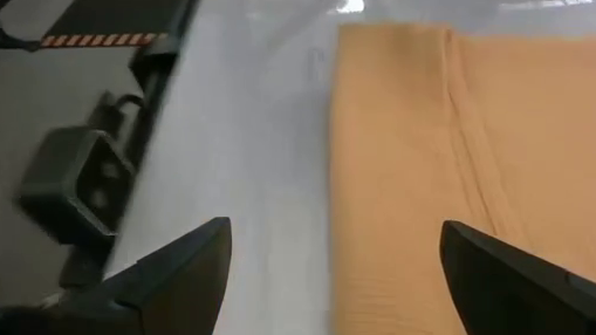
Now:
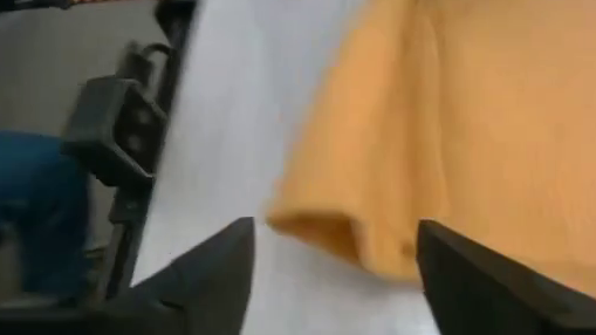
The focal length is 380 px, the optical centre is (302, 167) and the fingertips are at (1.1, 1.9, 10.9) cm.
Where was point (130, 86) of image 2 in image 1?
[99, 137]
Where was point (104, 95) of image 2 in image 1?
[69, 146]
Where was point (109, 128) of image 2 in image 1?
[72, 181]
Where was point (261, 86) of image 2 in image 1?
[238, 146]
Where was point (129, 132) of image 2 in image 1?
[94, 187]
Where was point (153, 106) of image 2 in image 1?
[123, 159]
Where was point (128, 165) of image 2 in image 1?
[89, 222]
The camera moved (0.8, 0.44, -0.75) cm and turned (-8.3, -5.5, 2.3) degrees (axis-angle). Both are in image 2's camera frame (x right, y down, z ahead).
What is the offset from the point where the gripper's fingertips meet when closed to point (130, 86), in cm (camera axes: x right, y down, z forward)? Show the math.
In image 1: (99, 137)
Lens distortion: small
With the camera's turn undone = (99, 137) rotated by (8.3, 5.5, -2.3) degrees = (138, 91)
Parallax in x = 138 - 130 = 8 px, too small to triangulate
Depth: about 20.5 cm
Right of the camera = (x - centre x) * depth / focal length = (130 - 302) * 20.5 / 380 = -9.3 cm
Down from the camera = (y - centre y) * depth / focal length = (86 - 167) * 20.5 / 380 = -4.4 cm
From the fingertips = (right, down, depth) - fingertips = (-9.3, -4.4, 20.5) - (1.1, 1.9, 10.9) = (-10.4, -6.3, 9.6) cm
If I closed now, would that point be between the fingertips? no
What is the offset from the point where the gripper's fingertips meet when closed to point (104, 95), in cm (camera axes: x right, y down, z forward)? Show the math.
In image 1: (69, 146)
Lens distortion: small
With the camera's turn undone = (69, 146) rotated by (8.3, 5.5, -2.3) degrees = (112, 101)
Parallax in x = 112 - 104 = 8 px, too small to triangulate
Depth: about 19.3 cm
Right of the camera = (x - centre x) * depth / focal length = (104 - 302) * 19.3 / 380 = -10.1 cm
Down from the camera = (y - centre y) * depth / focal length = (95 - 167) * 19.3 / 380 = -3.7 cm
From the fingertips = (right, down, depth) - fingertips = (-10.1, -3.7, 19.3) - (1.1, 1.9, 10.9) = (-11.2, -5.6, 8.4) cm
If I closed now, would that point be between the fingertips? no
